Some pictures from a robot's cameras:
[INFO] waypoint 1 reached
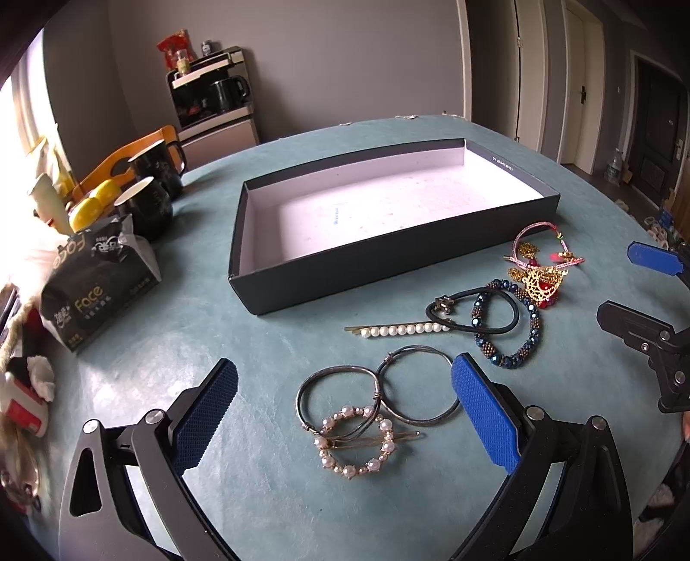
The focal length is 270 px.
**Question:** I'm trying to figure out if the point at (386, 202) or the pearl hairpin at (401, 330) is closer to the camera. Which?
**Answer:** pearl hairpin at (401, 330)

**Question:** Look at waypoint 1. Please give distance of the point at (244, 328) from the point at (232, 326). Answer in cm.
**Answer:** 1

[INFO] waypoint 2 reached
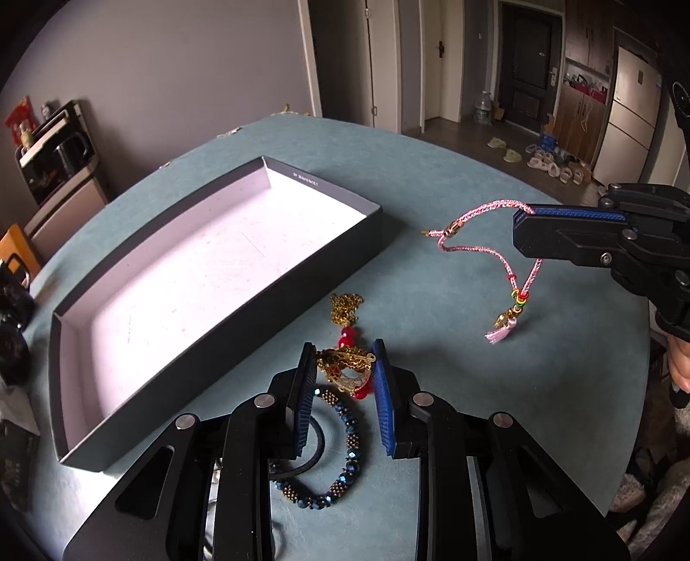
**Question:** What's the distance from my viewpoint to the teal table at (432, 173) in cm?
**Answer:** 28

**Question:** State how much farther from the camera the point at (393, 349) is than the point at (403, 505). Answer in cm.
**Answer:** 6

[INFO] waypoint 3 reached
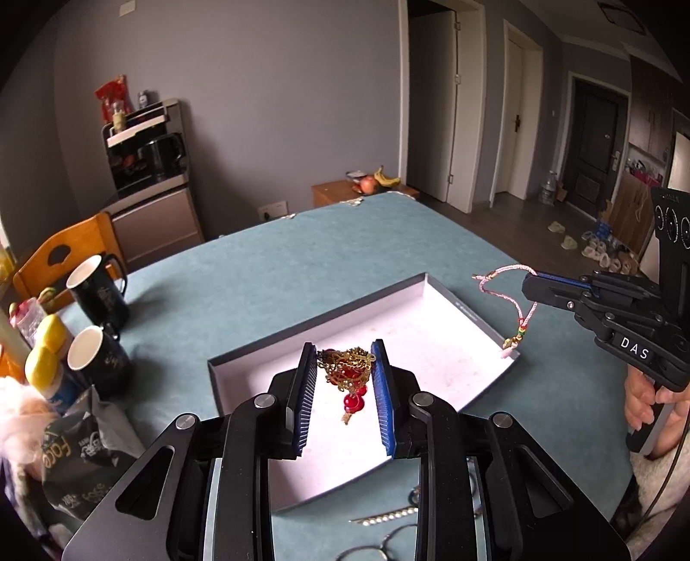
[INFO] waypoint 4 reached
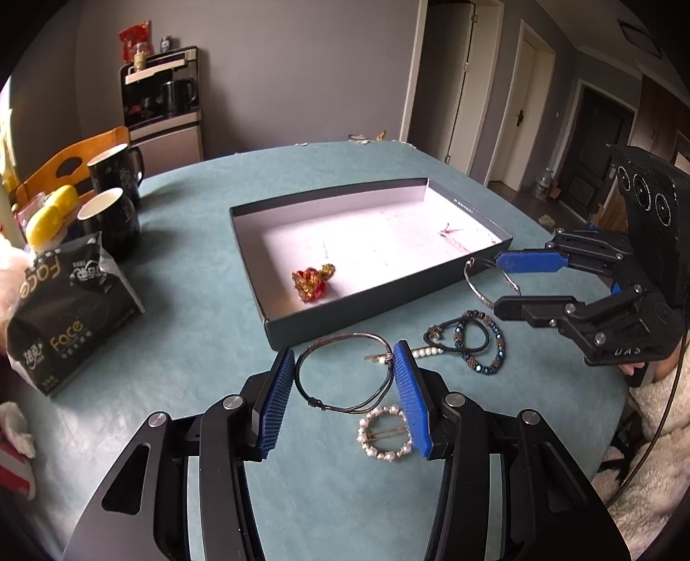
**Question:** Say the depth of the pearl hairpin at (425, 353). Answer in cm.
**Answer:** 20

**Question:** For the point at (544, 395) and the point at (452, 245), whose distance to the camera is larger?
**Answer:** point at (452, 245)

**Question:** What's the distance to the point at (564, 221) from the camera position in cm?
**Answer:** 239

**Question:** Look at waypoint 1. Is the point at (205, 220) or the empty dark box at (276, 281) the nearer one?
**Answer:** empty dark box at (276, 281)

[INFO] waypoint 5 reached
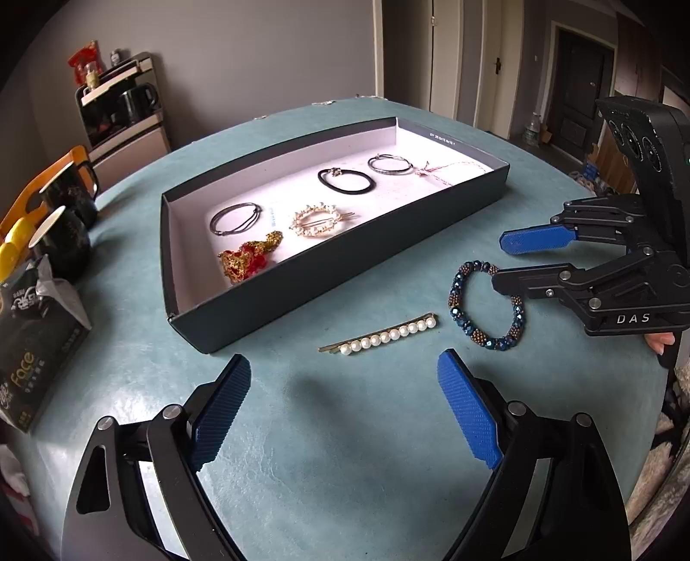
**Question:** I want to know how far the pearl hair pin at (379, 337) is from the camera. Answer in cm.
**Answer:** 14

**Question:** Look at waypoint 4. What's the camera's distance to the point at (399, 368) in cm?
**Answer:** 11

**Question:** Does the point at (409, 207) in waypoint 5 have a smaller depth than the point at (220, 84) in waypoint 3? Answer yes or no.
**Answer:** Yes.

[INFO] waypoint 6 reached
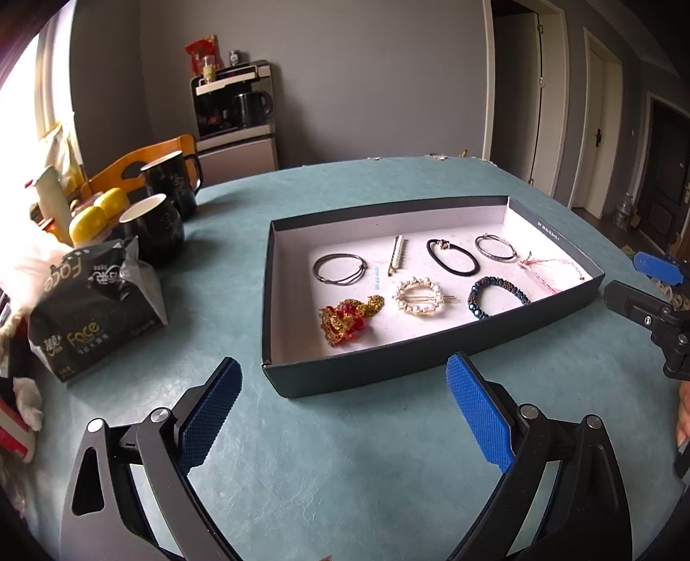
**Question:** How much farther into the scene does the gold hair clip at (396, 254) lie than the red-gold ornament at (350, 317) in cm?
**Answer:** 8

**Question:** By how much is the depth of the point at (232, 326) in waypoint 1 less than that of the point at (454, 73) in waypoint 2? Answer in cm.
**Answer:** 198

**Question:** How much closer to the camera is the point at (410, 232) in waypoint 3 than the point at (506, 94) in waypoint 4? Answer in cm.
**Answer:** 116

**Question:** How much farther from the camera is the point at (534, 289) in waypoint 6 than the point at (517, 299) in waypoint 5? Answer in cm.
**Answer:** 6

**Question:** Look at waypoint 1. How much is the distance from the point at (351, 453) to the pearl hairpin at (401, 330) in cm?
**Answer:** 8

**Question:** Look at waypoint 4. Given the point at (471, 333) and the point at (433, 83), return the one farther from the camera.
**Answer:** point at (433, 83)

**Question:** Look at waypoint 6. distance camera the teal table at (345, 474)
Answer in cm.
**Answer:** 12

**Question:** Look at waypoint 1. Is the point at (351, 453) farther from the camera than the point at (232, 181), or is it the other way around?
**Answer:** point at (232, 181)

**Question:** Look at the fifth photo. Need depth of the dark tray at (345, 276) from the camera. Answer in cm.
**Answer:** 17

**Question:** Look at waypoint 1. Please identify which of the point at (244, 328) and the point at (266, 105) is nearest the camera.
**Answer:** point at (244, 328)

